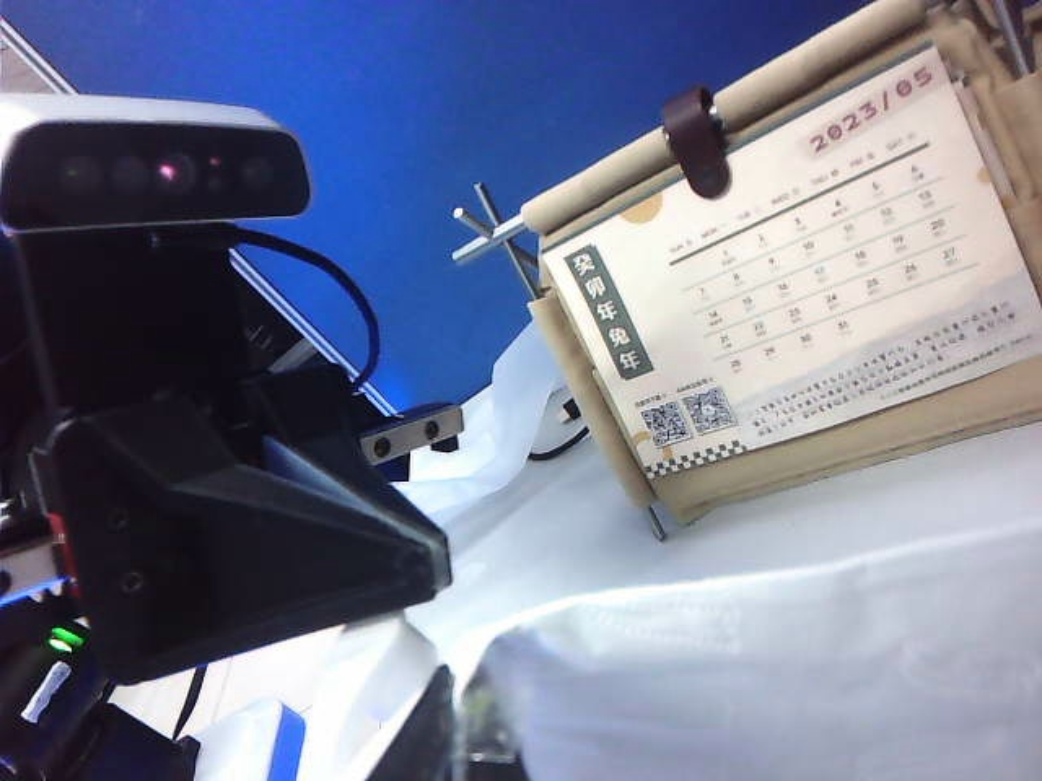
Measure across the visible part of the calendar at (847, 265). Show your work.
Real span ≈ 16.3 cm
Edge pixels: (603, 383), (1006, 189)
Span in the image = √((1006 - 603)² + (383 - 189)²) = 447 px
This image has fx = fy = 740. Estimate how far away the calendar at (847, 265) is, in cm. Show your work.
Distance = focal length × real span / span in the image = 740 × 16.3 / 447 = 27.0 cm
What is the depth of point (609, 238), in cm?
30.4
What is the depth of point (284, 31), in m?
0.44
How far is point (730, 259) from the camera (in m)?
0.28
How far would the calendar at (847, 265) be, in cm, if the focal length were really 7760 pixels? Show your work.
Distance = focal length × real span / span in the image = 7760 × 16.3 / 447 = 283.0 cm
